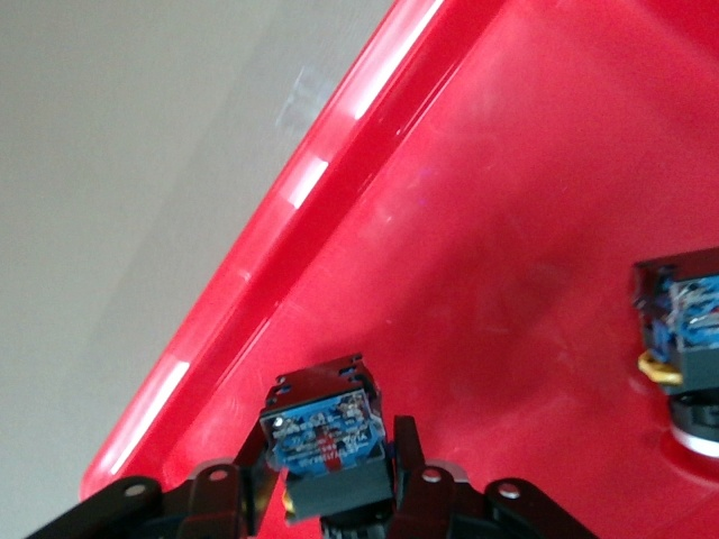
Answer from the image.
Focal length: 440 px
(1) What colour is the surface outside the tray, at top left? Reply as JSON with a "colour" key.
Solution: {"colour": "grey"}
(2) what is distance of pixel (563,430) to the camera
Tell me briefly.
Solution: I'd estimate 7.2 inches.
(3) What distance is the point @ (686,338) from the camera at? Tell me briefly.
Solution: I'd say 5.5 inches.
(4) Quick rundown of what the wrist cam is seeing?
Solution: A large, shiny tray or bin with a raised rim fills most of the view, resting on a plain surface. Two similar small blocky parts with clear windows showing their insides are in view, one at the bottom between the black gripper fingers and one at the right edge.
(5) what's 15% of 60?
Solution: It's 9.
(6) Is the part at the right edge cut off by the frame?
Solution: Yes, it runs off the right side of the image.
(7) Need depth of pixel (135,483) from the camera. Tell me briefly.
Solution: Maybe 4.3 inches.
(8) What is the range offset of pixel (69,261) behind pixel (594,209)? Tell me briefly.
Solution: Pixel (69,261) is 1.5 inches farther back.
